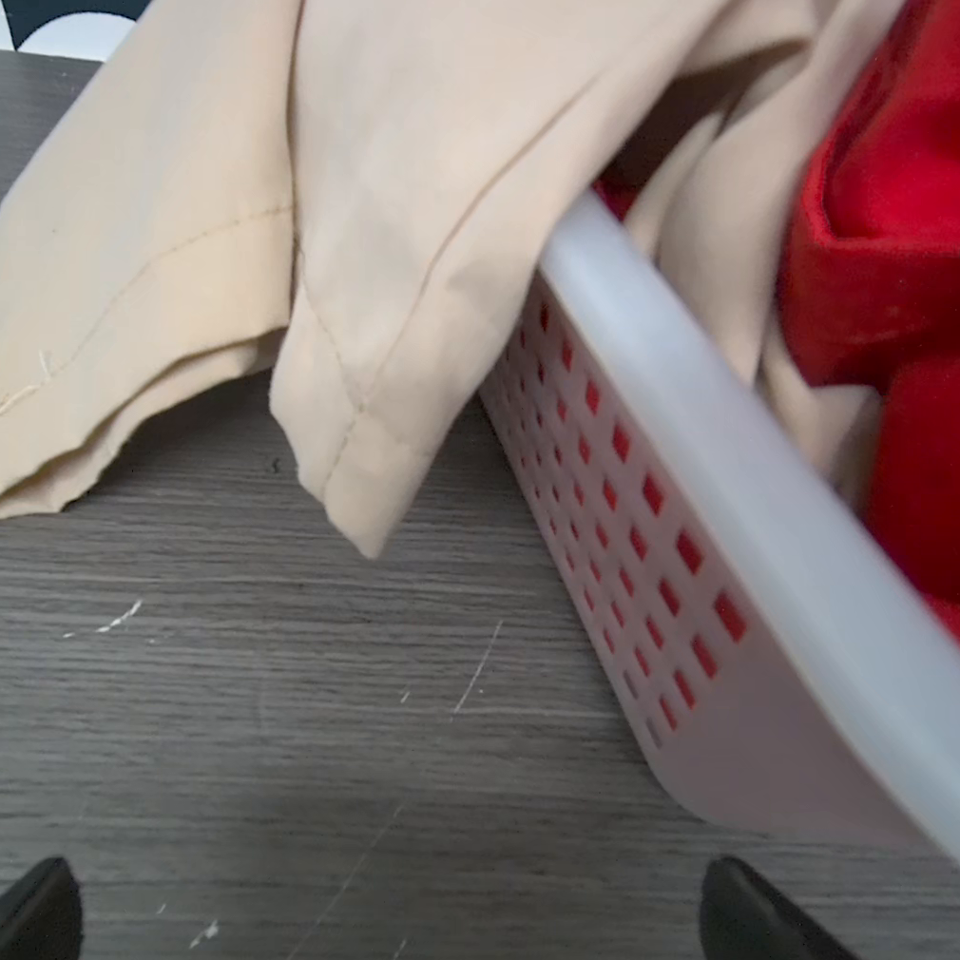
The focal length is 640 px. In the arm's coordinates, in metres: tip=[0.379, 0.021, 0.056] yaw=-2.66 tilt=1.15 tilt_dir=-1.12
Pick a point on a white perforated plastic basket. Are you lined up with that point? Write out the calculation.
White perforated plastic basket: at (665, 432)
Where the gripper would land if it went straight down: (376, 938)
Offset right in the picture ≈ 0.034 m
Offset up in the picture ≈ 0.042 m
Picture right, in the arm's axes = (cos(yaw), sin(yaw)) = (cos(-2.66), sin(-2.66)) = (-0.886, -0.463)
Picture up, in the arm's axes = (-sin(yaw), cos(yaw)) = (0.463, -0.886)
Move = offset right × picture right + offset up × picture up = 0.034 × (-0.886, -0.463) + 0.042 × (0.463, -0.886) = (-0.011, -0.053) m
Target = tip + move = (0.379, 0.021) + (-0.011, -0.053) = (0.368, -0.032) m
Length of the move = √((-0.011)² + (-0.053)²) = 0.054 m
Lined up (within 0.02 m)? 0.054 ≥ 0.02, so no
